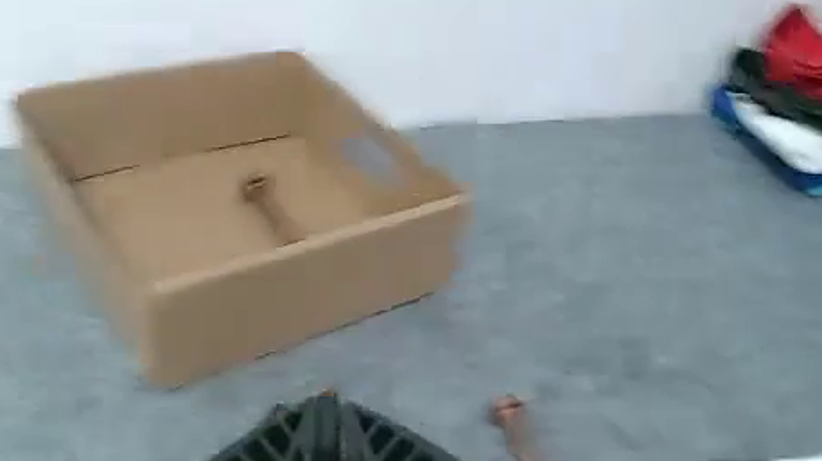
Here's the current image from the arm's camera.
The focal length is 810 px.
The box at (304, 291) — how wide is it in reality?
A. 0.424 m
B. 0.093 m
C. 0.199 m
C
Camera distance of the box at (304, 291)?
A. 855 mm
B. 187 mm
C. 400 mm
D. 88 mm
C
